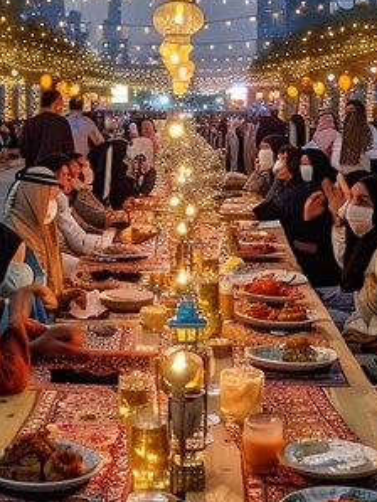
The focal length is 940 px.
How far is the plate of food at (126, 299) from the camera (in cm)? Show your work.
Edge pixels: (99, 299), (153, 299)
Actual size: about 29.2 cm
Size in pixels = 153 - 99 = 54 px
Distance from the camera = focal length * actual size / size in pixels = 940 * 29.2 / 54 = 508.3 cm
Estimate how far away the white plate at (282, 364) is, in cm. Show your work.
Edge pixels: (245, 357), (337, 359)
Actual size: about 38.6 cm
Size in pixels = sqrt((337 - 245)^2 + (359 - 357)^2) = 92 px
Distance from the camera = focal length * actual size / size in pixels = 940 * 38.6 / 92 = 394.4 cm
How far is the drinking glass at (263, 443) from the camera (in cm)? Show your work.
Edge pixels: (263, 413), (263, 473)
Actual size: about 18.0 cm
Size in pixels = 473 - 413 = 60 px
Distance from the camera = focal length * actual size / size in pixels = 940 * 18.0 / 60 = 282.0 cm
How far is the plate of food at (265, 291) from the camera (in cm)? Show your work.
Edge pixels: (238, 285), (301, 294)
Actual size: about 35.4 cm
Size in pixels = sqrt((301 - 238)^2 + (294 - 285)^2) = 64 px
Distance from the camera = focal length * actual size / size in pixels = 940 * 35.4 / 64 = 519.9 cm
